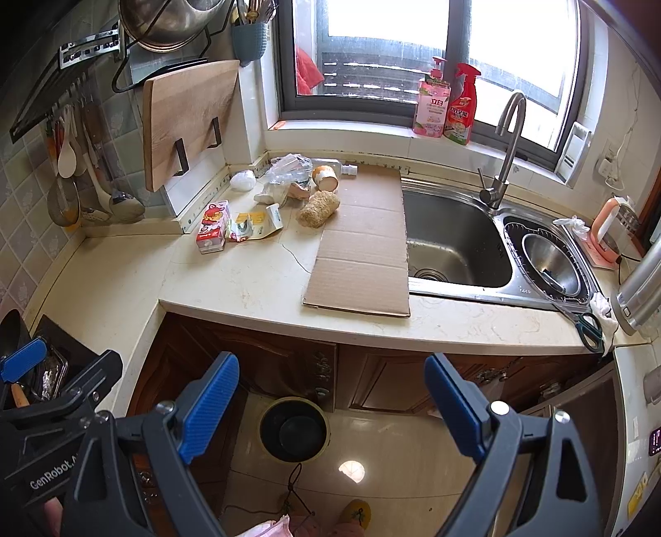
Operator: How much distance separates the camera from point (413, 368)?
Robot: Somewhere near 48.7 centimetres.
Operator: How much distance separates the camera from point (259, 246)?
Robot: Somewhere near 48.2 centimetres.
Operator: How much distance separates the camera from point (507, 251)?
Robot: Somewhere near 51.1 centimetres.
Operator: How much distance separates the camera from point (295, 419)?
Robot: Somewhere near 92.0 centimetres.
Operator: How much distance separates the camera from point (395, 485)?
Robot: Somewhere near 75.1 centimetres.
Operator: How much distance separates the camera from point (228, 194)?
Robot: Somewhere near 61.6 centimetres.
